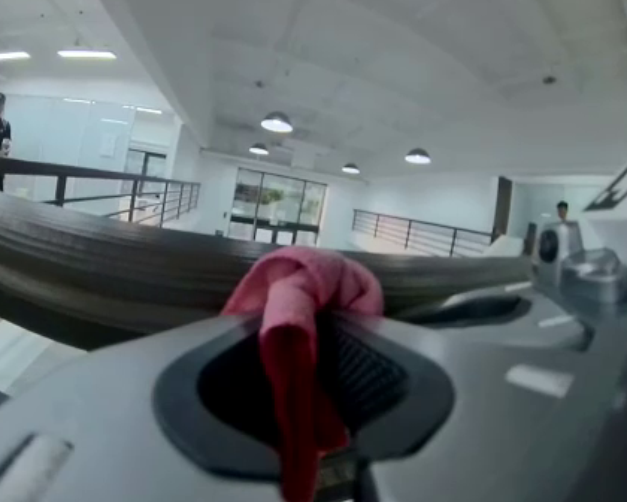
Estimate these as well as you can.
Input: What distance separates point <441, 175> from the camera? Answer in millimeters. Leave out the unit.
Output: 5345
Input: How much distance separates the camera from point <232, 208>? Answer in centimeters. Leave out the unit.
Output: 721.9
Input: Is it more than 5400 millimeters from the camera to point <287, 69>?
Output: No.
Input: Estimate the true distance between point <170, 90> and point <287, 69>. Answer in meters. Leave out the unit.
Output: 2.408
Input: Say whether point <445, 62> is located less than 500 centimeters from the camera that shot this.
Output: Yes.
